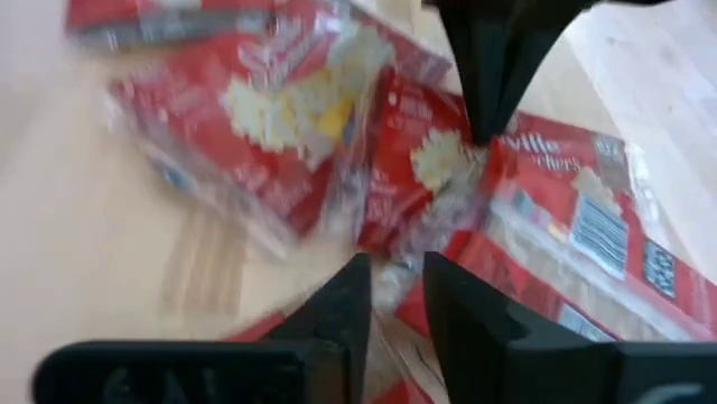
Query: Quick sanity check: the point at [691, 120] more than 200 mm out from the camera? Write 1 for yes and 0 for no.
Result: 1
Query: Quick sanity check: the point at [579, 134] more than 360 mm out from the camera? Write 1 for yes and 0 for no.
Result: 0
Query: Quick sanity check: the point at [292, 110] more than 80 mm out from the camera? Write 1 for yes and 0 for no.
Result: 1
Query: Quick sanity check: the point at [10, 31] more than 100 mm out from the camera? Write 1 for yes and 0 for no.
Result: 1
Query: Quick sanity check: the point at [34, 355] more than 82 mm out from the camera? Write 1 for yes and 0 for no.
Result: 1
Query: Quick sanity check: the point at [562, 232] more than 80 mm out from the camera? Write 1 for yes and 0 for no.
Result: 1
